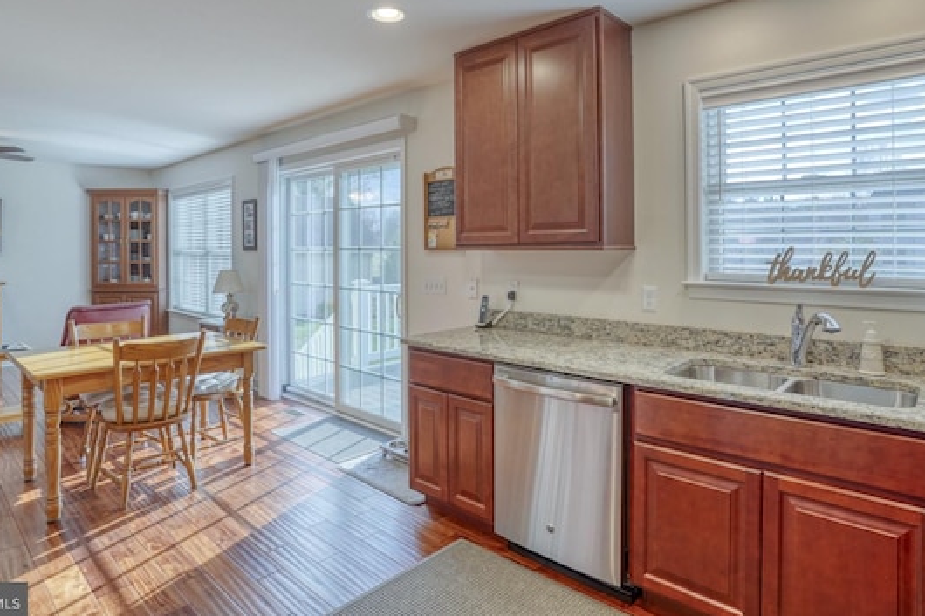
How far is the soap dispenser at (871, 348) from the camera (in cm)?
209.8
